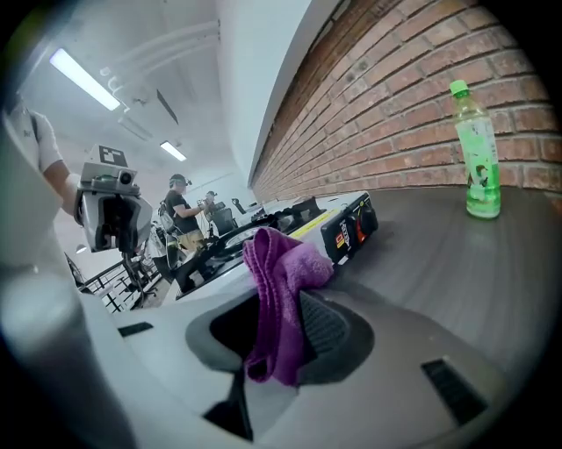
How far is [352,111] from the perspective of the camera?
387mm

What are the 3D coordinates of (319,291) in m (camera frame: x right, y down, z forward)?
(0.028, 0.050, 0.086)

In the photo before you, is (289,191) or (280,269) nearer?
(280,269)

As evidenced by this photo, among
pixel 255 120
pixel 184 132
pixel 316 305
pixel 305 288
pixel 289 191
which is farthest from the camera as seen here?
pixel 184 132

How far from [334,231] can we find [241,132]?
6.887 ft

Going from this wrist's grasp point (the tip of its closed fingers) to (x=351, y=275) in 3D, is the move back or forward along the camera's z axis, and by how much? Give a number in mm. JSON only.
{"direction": "forward", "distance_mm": 48}

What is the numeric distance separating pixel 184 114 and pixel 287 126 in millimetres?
2740

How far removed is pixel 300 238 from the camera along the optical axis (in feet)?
0.450

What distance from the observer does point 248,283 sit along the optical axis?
0.111m

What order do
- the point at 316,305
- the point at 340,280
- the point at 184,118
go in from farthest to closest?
the point at 184,118 → the point at 340,280 → the point at 316,305

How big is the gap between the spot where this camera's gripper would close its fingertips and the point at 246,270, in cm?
2.5

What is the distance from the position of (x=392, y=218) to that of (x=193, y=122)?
3.778 metres

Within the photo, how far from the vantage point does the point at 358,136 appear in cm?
42.6

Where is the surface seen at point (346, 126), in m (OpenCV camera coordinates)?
(0.283, -0.402, 0.452)

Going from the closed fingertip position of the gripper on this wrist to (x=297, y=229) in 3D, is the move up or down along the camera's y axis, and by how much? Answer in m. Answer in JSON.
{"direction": "up", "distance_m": 0.044}

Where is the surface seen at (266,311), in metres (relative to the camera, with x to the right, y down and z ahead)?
(-0.009, 0.062, 0.081)

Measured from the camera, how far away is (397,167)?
0.345 m

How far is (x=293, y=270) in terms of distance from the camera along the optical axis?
0.096 metres

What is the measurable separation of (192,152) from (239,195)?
2070 mm

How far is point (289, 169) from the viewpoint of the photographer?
1.166 m

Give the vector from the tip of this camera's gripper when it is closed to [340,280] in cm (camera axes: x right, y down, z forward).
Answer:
(8.7, 2.4, 5.0)

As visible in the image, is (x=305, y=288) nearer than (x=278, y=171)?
Yes

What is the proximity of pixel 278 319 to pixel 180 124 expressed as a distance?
3.762 meters

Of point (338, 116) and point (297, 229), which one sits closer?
point (297, 229)

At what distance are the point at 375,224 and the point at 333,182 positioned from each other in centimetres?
59.4

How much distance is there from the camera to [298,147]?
2.847 feet

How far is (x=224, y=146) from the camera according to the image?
3.928 metres
